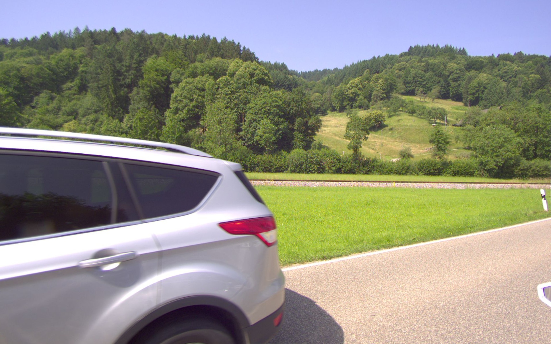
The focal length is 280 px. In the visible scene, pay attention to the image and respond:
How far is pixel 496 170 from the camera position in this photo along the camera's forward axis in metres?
66.6

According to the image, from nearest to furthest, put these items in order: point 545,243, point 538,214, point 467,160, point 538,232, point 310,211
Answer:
1. point 310,211
2. point 545,243
3. point 538,232
4. point 538,214
5. point 467,160

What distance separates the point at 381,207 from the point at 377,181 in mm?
21691

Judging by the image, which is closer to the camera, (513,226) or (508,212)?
(513,226)

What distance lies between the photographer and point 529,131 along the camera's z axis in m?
76.8

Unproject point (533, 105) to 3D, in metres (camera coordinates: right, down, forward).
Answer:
(65.64, -16.83, 72.50)

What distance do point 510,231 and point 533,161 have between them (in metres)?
74.9

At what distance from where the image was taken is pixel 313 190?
2.34 meters

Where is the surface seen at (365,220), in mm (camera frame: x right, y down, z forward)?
(3599, 1828, 11576)

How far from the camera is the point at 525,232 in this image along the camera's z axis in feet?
25.7

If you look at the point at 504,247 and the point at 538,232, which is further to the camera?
the point at 538,232

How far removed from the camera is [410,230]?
8540 millimetres

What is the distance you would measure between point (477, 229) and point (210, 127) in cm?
6300

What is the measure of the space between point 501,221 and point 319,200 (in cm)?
1029

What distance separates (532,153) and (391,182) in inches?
2557

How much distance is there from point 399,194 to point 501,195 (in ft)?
28.5

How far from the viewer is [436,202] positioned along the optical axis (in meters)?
17.5

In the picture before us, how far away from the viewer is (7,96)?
64940mm

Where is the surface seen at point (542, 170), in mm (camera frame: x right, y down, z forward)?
(58563, -792, 62490)

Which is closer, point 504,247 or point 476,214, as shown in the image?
point 504,247

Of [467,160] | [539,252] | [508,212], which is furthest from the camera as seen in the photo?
[467,160]

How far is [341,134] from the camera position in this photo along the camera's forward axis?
71.7 m

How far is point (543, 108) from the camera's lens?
73261mm
